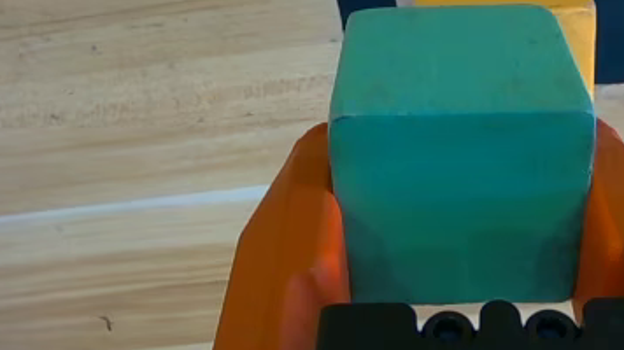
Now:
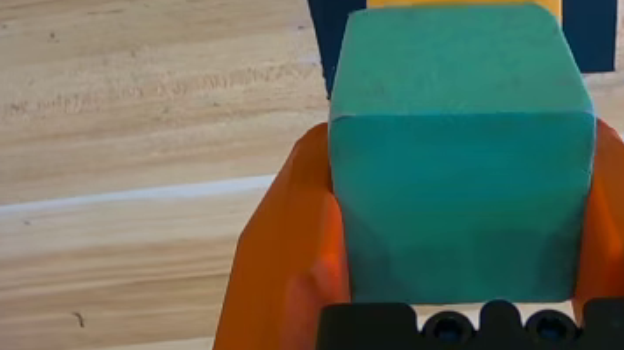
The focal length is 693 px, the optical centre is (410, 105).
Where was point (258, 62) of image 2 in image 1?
[291, 73]
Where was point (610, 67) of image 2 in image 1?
out of view
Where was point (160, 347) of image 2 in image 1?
out of view
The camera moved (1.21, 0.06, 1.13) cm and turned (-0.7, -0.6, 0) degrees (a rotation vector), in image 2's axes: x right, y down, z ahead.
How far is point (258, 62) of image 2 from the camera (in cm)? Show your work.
Same point in image 1: (291, 73)
Lens distortion: small
With the camera's turn undone = (291, 73) rotated by (0.7, 0.6, 0) degrees = (298, 65)
Disparity in x = 298 - 258 = 40 px
Pixels from centre = 298 - 410 = -112 px
Depth = (focal length * move right - pixels from centre * move ahead) / disparity = (693 * 1.21 - (-112) * 1.13) / 40 = (838.53 - (-126.56)) / 40 = 965.09 / 40 = 24.1 cm
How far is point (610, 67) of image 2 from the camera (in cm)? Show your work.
Same point in image 1: out of view, so can't triangulate
Depth ≈ 24.3 cm
